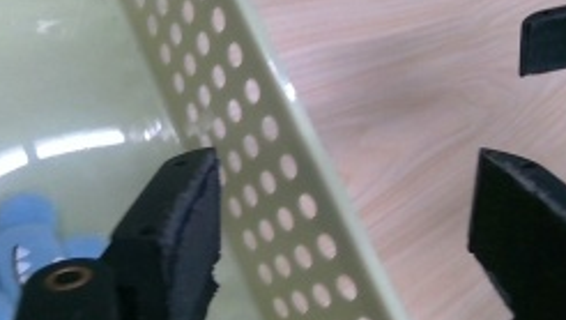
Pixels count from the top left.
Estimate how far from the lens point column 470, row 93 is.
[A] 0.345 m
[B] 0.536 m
A
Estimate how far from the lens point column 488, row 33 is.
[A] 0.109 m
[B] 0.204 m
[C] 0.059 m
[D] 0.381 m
D
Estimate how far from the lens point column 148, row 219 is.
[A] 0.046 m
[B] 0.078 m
B
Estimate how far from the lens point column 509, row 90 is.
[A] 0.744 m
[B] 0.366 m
B
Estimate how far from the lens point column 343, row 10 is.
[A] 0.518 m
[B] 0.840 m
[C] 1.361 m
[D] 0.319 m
D
